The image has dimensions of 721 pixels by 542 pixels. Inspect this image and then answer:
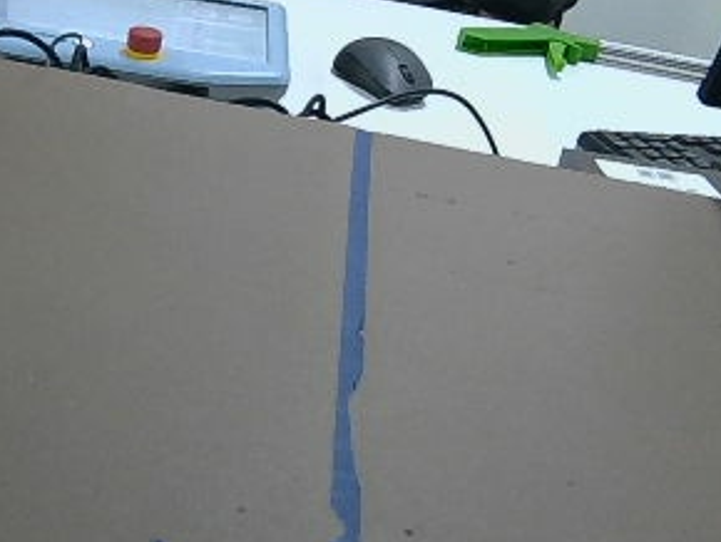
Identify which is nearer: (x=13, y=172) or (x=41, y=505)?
(x=41, y=505)

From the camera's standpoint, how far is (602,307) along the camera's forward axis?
0.554 metres

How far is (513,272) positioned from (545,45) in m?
0.737

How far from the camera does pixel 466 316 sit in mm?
516

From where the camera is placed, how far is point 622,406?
1.582 feet

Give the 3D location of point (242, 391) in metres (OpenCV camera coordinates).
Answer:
(-0.044, 0.045, 0.431)

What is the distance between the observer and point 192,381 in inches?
16.93

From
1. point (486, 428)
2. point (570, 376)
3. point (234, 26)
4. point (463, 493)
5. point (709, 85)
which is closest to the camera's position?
point (463, 493)

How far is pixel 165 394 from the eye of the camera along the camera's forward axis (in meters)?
0.418

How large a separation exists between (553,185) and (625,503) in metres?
0.274

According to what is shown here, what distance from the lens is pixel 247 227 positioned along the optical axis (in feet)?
1.791

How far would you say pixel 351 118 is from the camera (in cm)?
97.6

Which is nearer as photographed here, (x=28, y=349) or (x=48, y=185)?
(x=28, y=349)

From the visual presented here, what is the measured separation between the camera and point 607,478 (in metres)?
0.438

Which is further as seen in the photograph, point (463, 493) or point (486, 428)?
point (486, 428)

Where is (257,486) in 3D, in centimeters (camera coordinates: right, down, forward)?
(-3.5, 7.1, 38.8)

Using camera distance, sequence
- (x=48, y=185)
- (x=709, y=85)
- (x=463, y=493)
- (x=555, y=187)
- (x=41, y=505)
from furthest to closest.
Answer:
(x=709, y=85), (x=555, y=187), (x=48, y=185), (x=463, y=493), (x=41, y=505)

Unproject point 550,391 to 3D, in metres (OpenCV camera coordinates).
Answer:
(0.075, 0.048, 0.479)

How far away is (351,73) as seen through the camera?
3.431 feet

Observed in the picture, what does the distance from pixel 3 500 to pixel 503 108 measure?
79.5cm

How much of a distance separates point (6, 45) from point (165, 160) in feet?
1.239

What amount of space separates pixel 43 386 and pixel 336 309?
0.460 feet

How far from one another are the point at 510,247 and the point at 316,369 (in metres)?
0.170
